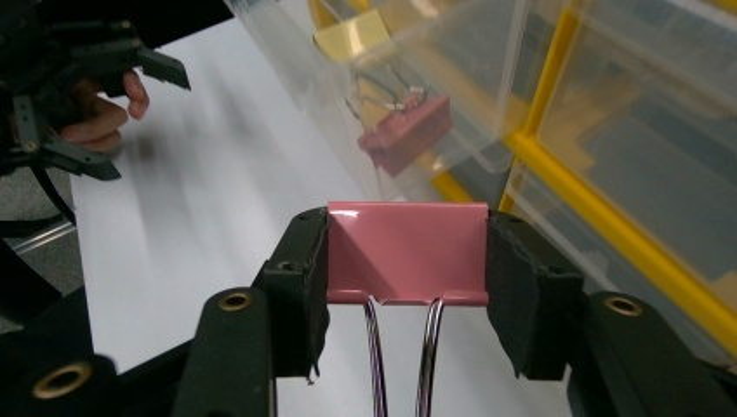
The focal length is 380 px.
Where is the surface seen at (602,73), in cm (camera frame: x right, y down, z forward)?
(8.1, -4.7, 13.0)

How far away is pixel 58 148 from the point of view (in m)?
0.24

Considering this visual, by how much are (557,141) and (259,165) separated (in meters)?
0.27

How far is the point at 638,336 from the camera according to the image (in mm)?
58

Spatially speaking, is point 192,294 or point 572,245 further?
point 192,294

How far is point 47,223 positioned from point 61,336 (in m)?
1.01

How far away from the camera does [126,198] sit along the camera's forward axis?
35.6 cm

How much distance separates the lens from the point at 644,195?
138 millimetres

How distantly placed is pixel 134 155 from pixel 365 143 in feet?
1.13

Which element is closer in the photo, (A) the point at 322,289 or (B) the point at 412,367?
(A) the point at 322,289

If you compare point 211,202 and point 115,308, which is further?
point 211,202

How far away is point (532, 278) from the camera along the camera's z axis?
7.1 centimetres

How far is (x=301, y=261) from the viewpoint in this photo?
0.07 m

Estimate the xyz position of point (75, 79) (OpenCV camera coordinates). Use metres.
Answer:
(-0.222, -0.099, 0.285)

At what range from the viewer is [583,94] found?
0.14 metres

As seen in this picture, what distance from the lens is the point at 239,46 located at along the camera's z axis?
18.18 inches

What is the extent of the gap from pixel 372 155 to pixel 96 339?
0.914 feet
